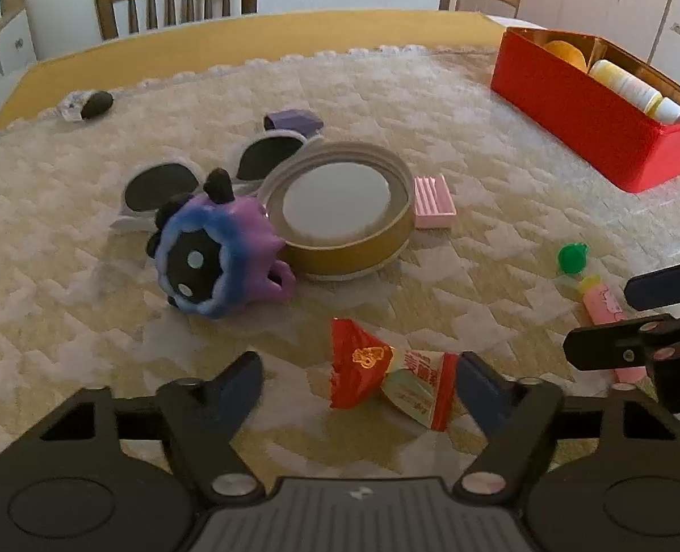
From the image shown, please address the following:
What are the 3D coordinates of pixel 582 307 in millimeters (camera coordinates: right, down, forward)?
(125, 17, 194)

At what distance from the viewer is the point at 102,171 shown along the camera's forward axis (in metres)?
0.248

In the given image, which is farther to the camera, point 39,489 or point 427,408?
point 427,408

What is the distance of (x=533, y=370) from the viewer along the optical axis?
17.1cm

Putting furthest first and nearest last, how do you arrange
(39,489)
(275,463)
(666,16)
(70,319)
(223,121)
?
(666,16) → (223,121) → (70,319) → (275,463) → (39,489)

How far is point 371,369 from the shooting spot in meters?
0.142

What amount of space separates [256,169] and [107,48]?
0.375m

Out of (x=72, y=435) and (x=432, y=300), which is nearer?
(x=72, y=435)

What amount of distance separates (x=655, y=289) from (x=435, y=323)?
4.39 inches

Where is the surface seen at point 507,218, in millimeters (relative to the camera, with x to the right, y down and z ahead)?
(99, -34, 236)

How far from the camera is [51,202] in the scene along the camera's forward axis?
0.227m

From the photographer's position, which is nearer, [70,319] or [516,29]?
[70,319]

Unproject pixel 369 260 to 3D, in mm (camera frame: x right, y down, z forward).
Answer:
(13, -7, 185)

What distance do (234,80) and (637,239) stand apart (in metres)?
0.342

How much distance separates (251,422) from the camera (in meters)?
0.152

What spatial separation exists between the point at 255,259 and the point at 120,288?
84mm

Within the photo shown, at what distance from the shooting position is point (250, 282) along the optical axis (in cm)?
15.7

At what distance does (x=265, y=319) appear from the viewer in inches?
7.21

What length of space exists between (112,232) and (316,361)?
137mm

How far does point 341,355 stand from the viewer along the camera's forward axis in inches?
5.53

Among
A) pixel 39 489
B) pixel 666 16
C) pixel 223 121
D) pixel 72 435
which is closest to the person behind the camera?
pixel 39 489

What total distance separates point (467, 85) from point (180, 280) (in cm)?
32.5

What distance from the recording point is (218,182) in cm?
15.4
